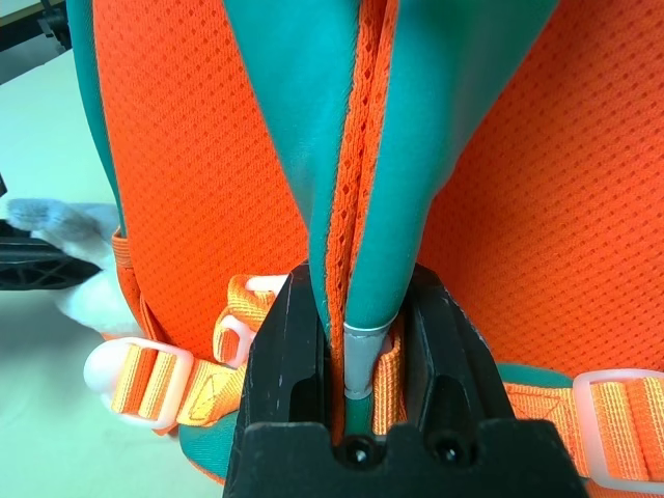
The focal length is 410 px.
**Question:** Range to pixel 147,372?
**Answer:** 0.151 m.

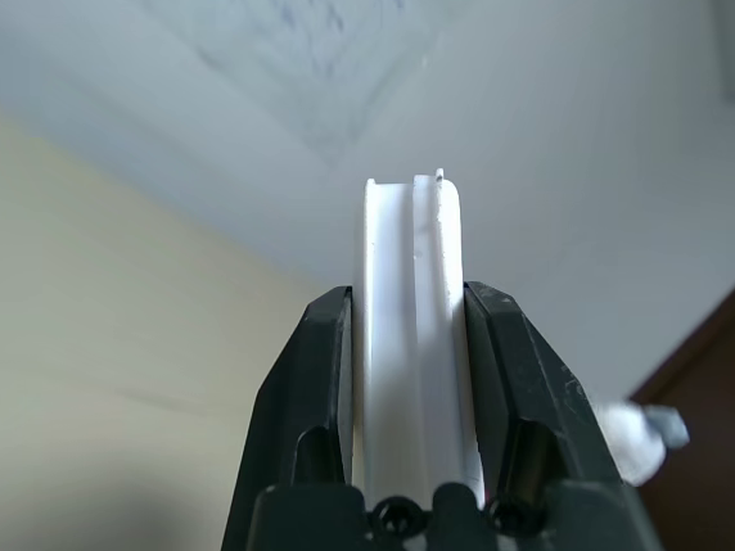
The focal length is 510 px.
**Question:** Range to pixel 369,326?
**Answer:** 0.112 m.

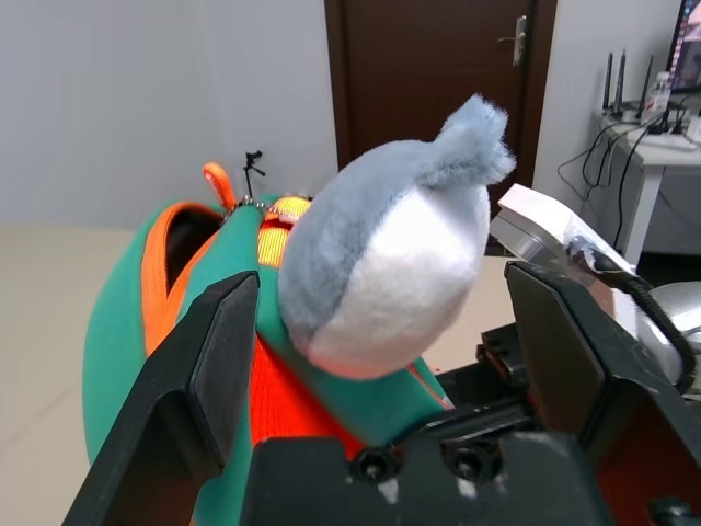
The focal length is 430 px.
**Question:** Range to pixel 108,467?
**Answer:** 0.067 m.

